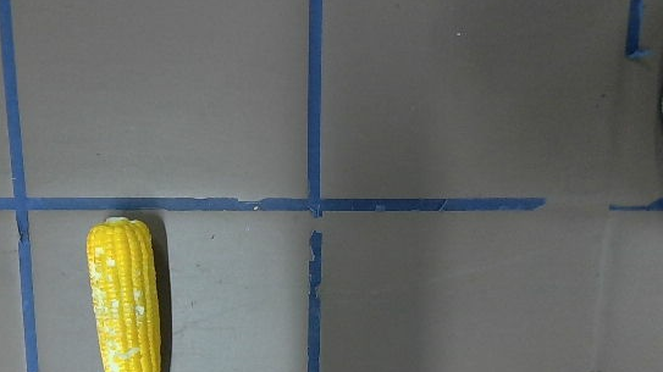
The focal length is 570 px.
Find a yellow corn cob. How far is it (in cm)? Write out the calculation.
Pixel: (121, 268)
Edge pixels: (98, 333), (159, 326)
Size in pixels = sqrt((159 - 98)**2 + (333 - 326)**2) = 61 px
Actual size ~ 4.8 cm
Distance from the camera = focal length * actual size / size in pixels = 570 * 4.8 / 61 = 44.9 cm
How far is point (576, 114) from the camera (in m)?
0.447
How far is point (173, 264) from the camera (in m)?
0.476
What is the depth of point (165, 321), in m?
0.485
